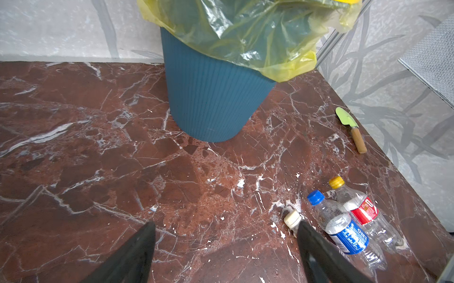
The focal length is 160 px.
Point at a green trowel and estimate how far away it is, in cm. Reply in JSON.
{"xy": [347, 120], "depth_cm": 56.5}
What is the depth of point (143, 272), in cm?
8.2
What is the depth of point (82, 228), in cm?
23.7
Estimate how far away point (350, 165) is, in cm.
47.2
